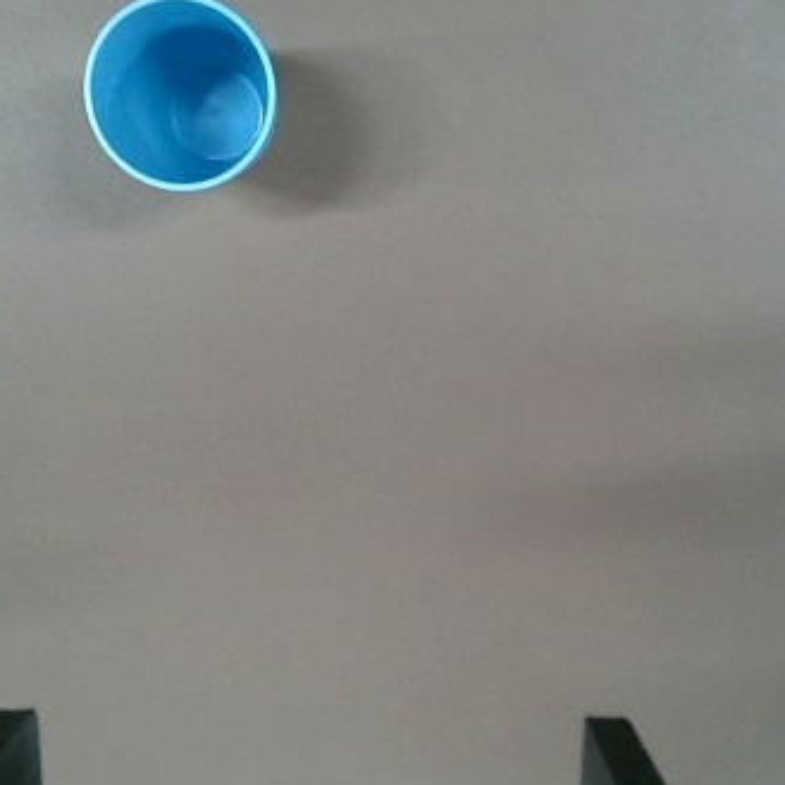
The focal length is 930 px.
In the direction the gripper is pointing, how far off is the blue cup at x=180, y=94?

32.8 cm

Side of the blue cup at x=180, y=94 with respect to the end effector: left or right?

left

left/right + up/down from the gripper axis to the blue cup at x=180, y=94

left by 8.8 cm, up by 18.0 cm

